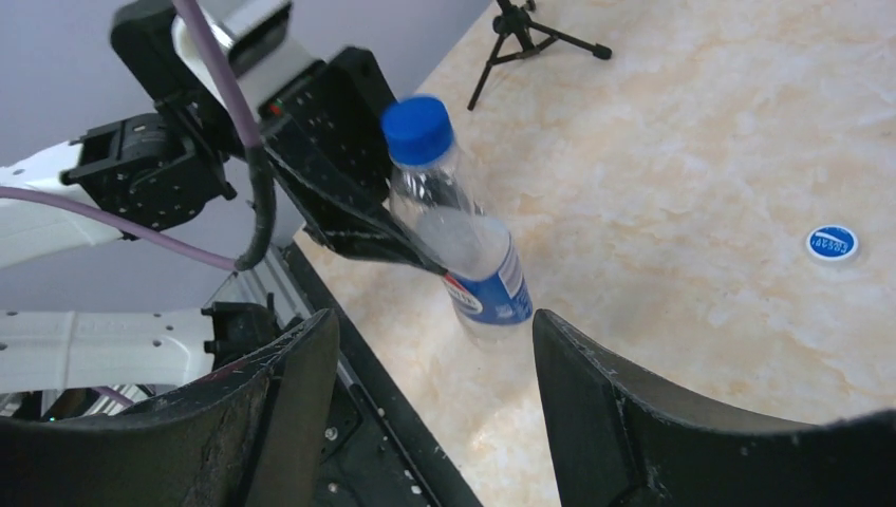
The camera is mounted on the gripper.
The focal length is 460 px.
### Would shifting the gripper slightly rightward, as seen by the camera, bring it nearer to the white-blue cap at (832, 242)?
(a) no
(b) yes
(b)

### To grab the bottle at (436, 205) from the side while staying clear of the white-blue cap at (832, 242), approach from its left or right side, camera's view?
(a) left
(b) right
(a)

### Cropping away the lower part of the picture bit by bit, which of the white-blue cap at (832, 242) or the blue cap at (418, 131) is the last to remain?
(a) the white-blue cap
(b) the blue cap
(b)

